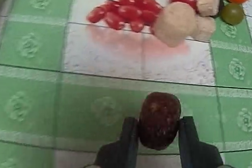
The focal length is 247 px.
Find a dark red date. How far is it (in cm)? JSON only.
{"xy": [160, 119], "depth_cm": 11.5}
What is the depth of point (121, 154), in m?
0.087
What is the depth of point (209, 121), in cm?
20.1
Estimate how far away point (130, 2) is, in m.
0.233
